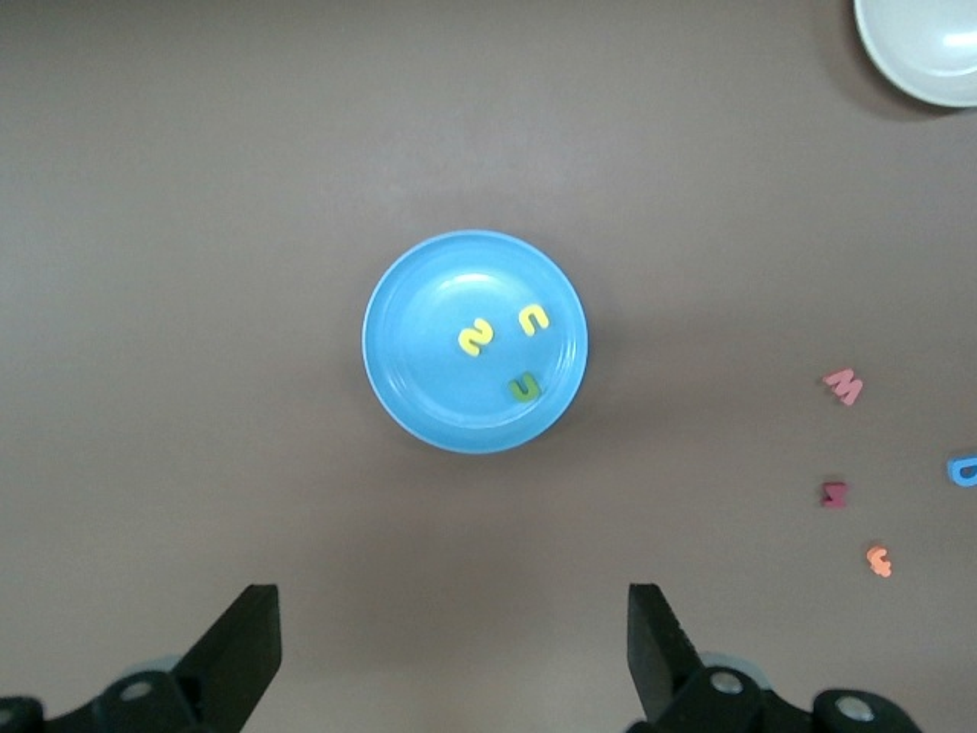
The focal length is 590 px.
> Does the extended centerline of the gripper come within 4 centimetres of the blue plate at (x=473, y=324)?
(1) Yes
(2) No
(2) No
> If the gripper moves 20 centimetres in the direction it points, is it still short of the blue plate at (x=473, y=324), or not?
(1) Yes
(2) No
(1) Yes
